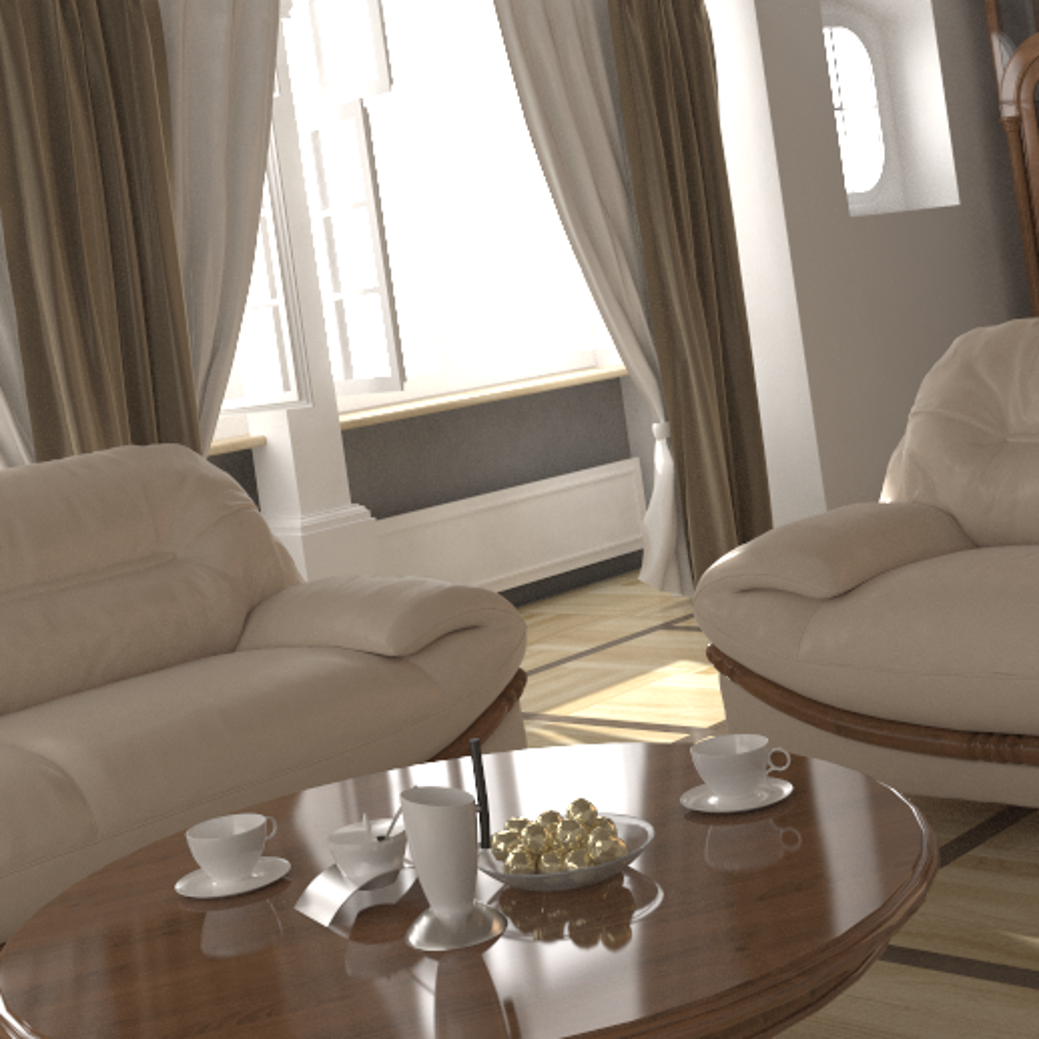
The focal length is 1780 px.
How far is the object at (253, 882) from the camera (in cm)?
231.4
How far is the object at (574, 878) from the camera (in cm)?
216.0
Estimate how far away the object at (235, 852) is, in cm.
231.9
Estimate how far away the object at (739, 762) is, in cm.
235.9
